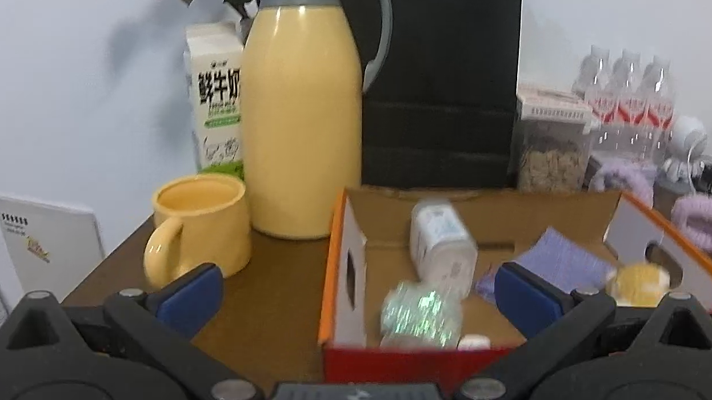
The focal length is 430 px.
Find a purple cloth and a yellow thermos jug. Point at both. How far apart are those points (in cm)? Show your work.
Purple cloth: pixel (557, 260), depth ≈ 40.5 cm
Yellow thermos jug: pixel (303, 80), depth ≈ 41.7 cm
Offset across the image ≈ 32.1 cm
Depth offset = 41.7 - 40.5 = 1.2 cm
Total distance = √(offset across the image² + depth offset²) = √(32.1² + 1.2²) = 32.1 cm
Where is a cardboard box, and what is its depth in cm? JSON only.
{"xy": [370, 232], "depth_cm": 44.4}
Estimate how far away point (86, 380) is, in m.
0.052
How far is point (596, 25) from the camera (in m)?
0.592
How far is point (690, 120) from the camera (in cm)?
57.1
